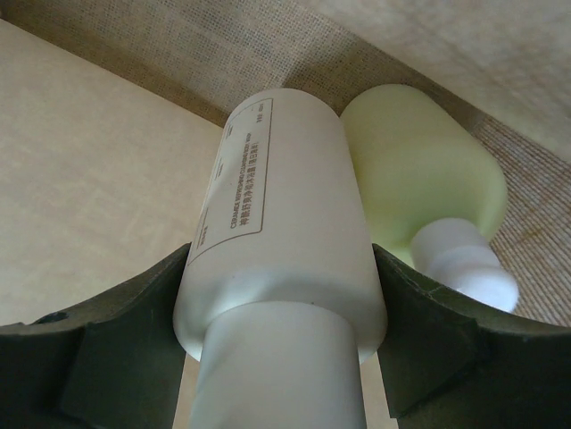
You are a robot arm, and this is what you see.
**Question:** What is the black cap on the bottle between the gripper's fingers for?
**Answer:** The cap is white, not black.

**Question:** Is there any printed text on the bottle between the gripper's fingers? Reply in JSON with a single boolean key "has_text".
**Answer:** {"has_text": true}

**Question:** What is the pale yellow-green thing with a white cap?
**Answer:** A bottle

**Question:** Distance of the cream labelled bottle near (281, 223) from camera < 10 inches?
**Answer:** yes

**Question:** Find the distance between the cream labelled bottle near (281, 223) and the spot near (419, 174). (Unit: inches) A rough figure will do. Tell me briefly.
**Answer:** 3 inches or so.

